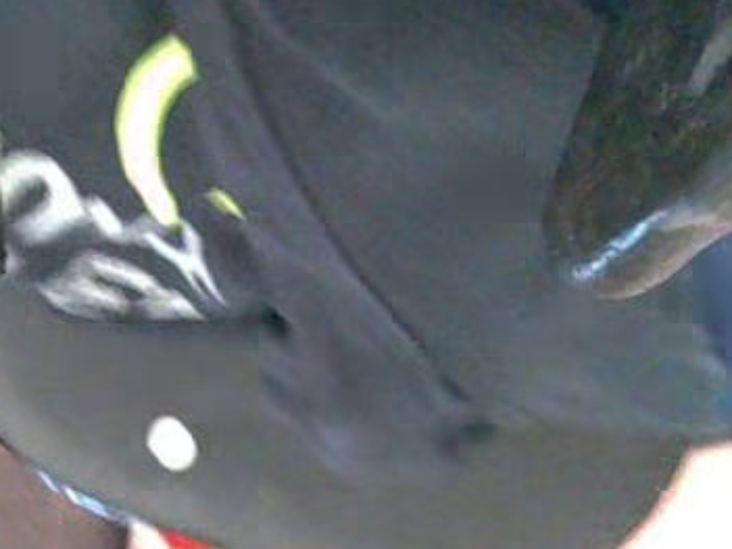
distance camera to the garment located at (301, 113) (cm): 14.4
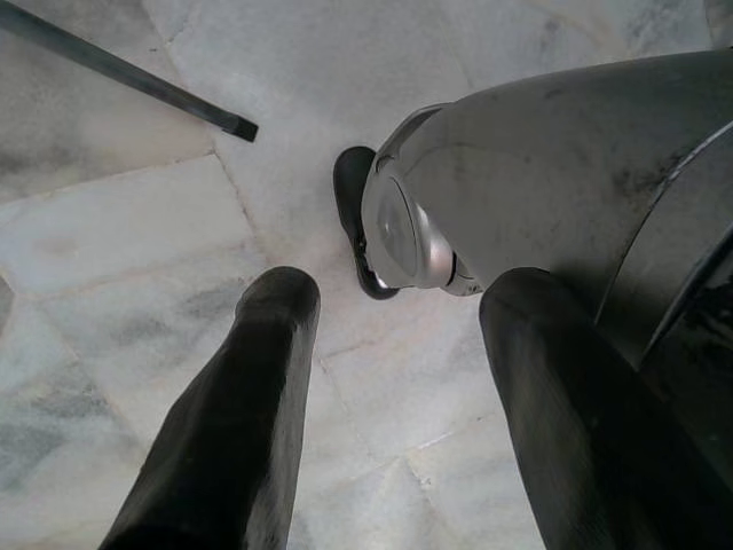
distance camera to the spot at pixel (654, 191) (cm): 7.7
